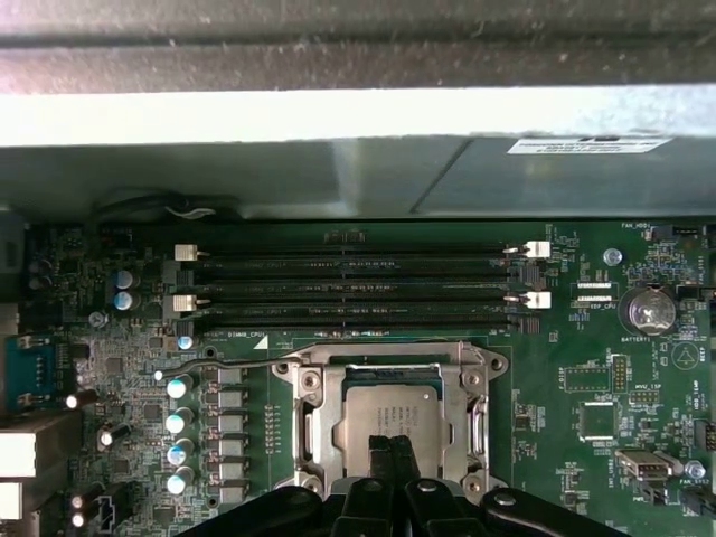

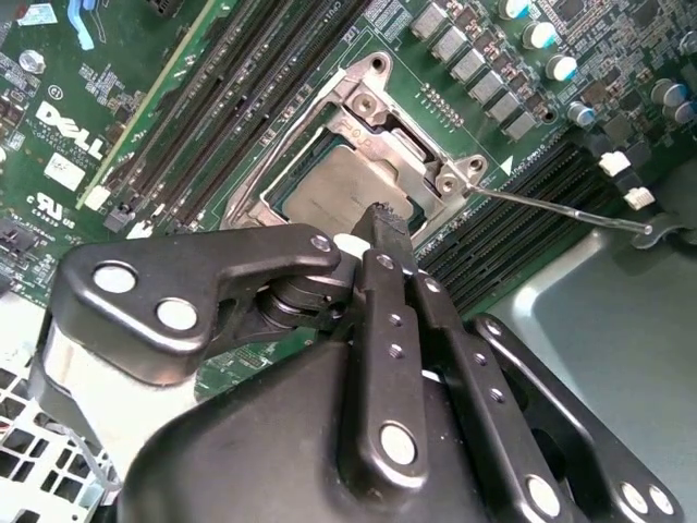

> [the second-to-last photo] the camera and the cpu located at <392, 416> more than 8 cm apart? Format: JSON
{"value": true}
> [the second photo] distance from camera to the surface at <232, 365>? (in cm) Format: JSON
{"value_cm": 23.3}
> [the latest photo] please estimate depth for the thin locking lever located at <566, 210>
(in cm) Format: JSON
{"value_cm": 13.3}
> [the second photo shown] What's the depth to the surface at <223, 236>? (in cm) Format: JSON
{"value_cm": 9.6}
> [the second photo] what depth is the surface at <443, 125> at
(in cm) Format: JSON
{"value_cm": 16.7}
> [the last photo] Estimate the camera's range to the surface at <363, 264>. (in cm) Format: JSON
{"value_cm": 11.9}
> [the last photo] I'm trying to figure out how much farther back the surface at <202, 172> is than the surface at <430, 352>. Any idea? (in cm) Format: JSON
{"value_cm": 6.5}
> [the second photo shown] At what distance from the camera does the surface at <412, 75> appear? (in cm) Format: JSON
{"value_cm": 15.8}
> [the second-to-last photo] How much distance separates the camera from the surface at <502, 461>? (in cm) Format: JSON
{"value_cm": 19.4}
